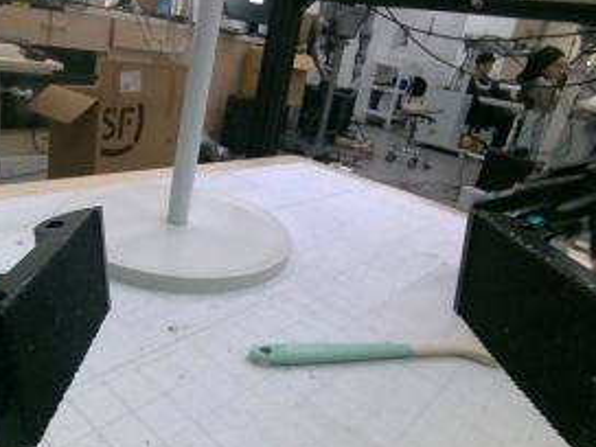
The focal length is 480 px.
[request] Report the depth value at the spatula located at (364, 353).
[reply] 30.5 centimeters.
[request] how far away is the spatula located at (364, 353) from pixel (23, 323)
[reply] 26.3 centimeters.
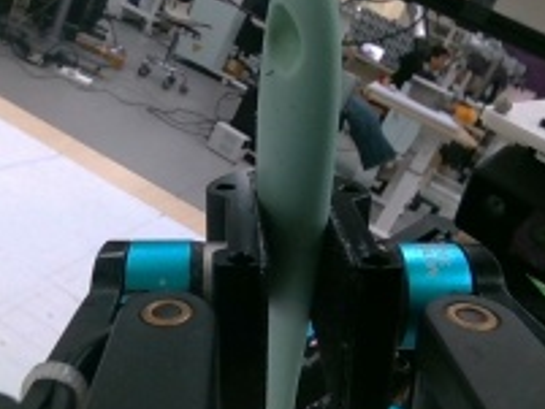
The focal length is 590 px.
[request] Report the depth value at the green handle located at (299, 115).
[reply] 8.8 centimeters.
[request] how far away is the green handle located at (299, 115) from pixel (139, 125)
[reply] 299.3 centimeters.
